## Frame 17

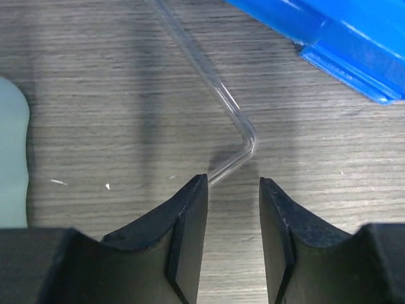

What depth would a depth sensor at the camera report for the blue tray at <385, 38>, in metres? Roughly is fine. 0.07
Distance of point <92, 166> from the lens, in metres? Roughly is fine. 0.17
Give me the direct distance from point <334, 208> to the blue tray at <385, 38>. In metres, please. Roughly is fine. 0.11
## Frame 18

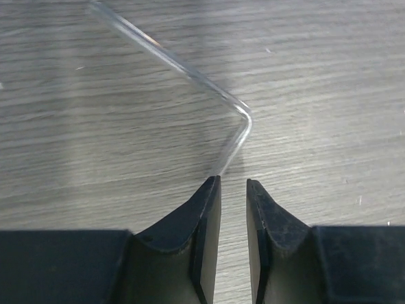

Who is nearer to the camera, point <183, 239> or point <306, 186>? point <183, 239>
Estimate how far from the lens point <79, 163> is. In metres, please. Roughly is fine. 0.16
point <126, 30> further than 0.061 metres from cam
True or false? True.
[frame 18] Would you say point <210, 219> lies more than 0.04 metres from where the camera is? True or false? True.
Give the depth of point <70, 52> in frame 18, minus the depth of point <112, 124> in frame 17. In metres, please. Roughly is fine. -0.02
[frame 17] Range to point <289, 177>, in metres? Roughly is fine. 0.16
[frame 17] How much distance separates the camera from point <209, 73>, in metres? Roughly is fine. 0.15
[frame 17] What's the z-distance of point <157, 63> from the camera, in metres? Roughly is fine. 0.16
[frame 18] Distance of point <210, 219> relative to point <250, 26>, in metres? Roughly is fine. 0.10
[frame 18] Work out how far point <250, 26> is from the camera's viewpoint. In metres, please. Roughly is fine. 0.15
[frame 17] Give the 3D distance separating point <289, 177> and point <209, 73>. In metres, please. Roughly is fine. 0.07
